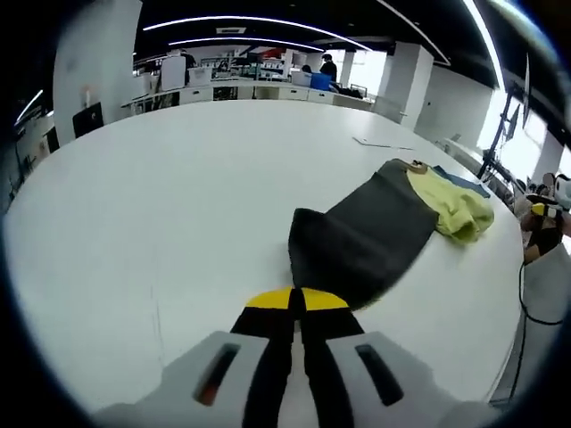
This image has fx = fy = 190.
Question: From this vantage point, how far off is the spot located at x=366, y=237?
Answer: Its depth is about 18.9 cm.

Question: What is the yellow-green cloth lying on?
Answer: The yellow-green cloth is lying on the white table.

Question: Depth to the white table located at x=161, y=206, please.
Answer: The camera is 19.3 cm from the white table located at x=161, y=206.

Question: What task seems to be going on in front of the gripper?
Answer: The gripper seems to be handling or folding a piece of fabric.

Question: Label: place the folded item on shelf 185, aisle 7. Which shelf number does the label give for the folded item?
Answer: The label gives shelf 185.

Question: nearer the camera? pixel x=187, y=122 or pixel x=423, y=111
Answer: Pixel x=187, y=122.

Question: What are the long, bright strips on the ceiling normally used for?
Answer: Lighting the room

